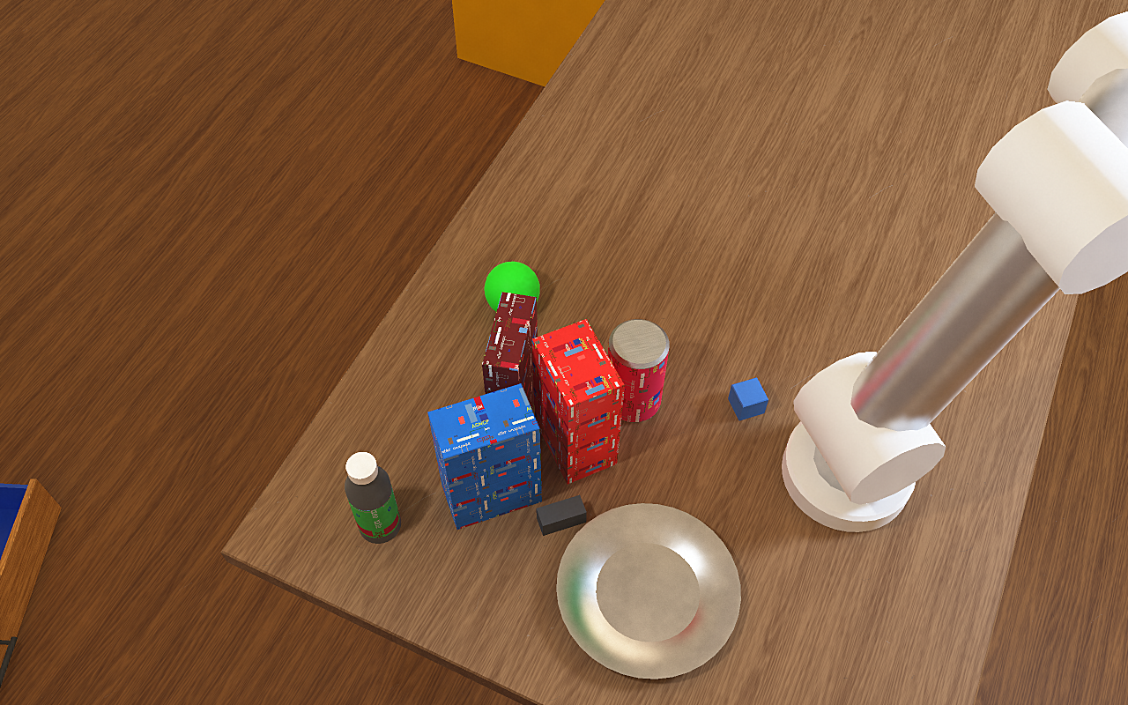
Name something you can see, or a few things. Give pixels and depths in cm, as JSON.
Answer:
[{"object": "cube", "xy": [747, 398], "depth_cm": 123.2}, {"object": "box", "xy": [488, 455], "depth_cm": 106.4}]

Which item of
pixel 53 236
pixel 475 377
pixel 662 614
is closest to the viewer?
pixel 662 614

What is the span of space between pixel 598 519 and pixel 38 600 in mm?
1417

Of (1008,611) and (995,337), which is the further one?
(1008,611)

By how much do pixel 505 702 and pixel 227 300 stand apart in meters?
1.129

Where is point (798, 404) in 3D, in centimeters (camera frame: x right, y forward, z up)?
(24.8, 113.7, -5.4)

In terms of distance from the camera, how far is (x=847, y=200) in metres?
1.445

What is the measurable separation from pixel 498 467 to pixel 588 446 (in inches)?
4.41

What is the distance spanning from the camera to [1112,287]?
2507 mm

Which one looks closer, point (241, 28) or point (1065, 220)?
point (1065, 220)

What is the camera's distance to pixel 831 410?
1.098m

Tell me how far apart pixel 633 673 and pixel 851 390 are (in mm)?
359

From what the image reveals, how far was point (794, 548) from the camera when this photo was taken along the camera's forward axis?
1.164 m

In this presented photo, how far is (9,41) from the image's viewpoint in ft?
9.729

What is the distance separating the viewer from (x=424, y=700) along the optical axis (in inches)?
77.48

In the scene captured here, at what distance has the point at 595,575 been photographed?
1.140 m

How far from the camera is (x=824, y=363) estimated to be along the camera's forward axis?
51.12 inches

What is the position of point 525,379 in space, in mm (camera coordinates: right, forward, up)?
(-41, 1160, -29)
